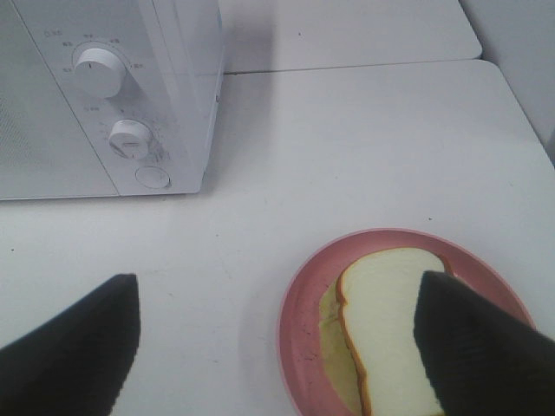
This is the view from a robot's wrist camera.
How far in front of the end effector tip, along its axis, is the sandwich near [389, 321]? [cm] 18.0 cm
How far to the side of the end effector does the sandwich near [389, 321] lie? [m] right by 0.092 m
